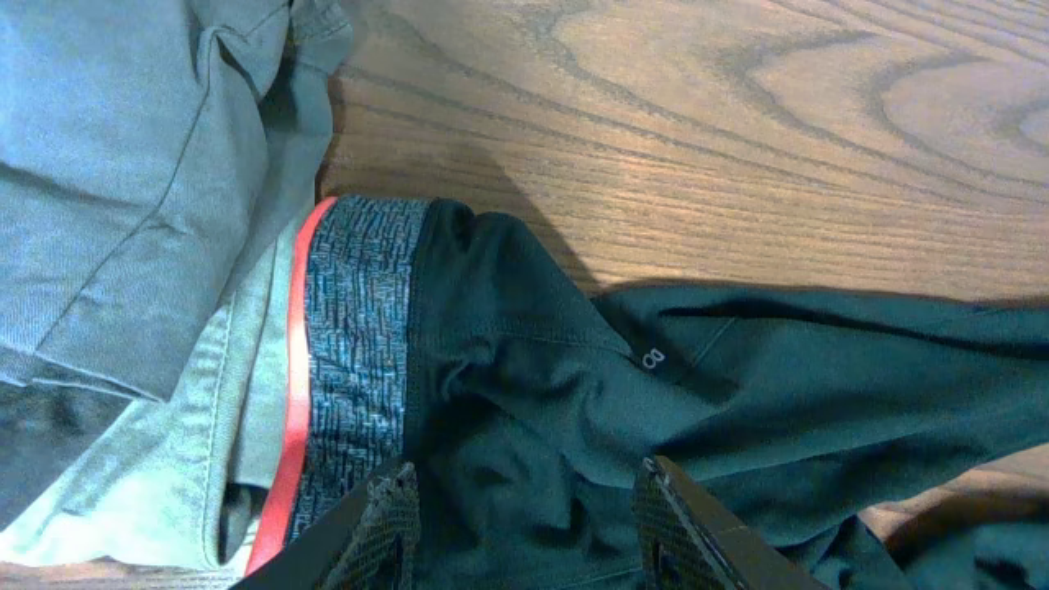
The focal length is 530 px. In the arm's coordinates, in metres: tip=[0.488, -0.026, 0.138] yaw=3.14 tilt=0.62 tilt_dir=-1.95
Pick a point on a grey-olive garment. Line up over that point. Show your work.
Grey-olive garment: at (166, 108)
Spot straight below the gripper: (445, 414)
Offset right in the picture ≈ -0.089 m
Offset up in the picture ≈ 0.094 m
Picture right, in the arm's axes = (cos(yaw), sin(yaw)) = (cos(3.14), sin(3.14)) = (-1.000, 0.002)
Picture up, in the arm's axes = (-sin(yaw), cos(yaw)) = (-0.002, -1.000)
Move = offset right × picture right + offset up × picture up = -0.089 × (-1.000, 0.002) + 0.094 × (-0.002, -1.000) = (0.089, -0.094) m
Target = tip + move = (0.488, -0.026) + (0.089, -0.094) = (0.577, -0.120) m
Distance to move = √(0.089² + (-0.094)²) = 0.129 m
Lined up already (within 0.02 m)? 0.129 ≥ 0.02, so no
